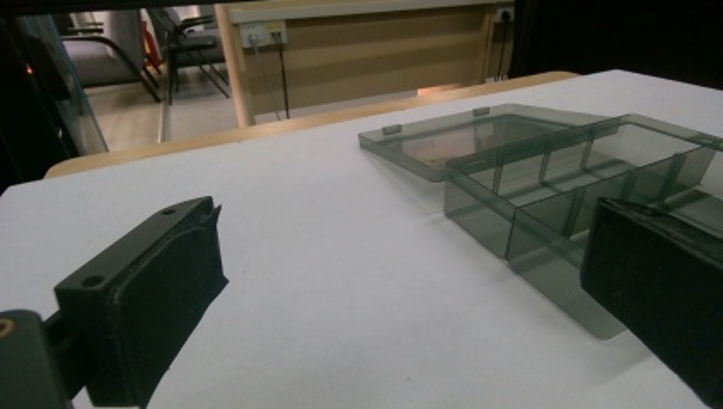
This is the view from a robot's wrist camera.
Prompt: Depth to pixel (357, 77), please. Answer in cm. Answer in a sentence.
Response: Relative to the camera, pixel (357, 77) sits at a depth of 151.8 cm.

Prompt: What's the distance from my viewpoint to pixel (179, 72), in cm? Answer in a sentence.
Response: From where the picture was taken, pixel (179, 72) is about 340.6 cm away.

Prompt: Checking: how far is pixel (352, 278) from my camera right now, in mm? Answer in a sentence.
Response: The estimated depth of pixel (352, 278) from the camera is 218 mm.

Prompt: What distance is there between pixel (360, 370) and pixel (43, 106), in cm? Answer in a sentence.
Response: distance from pixel (360, 370) to pixel (43, 106) is roughly 136.7 cm

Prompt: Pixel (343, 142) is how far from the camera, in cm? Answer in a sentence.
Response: Pixel (343, 142) lies at roughly 39.0 cm from the camera.

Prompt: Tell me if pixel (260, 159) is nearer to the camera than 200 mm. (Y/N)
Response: N

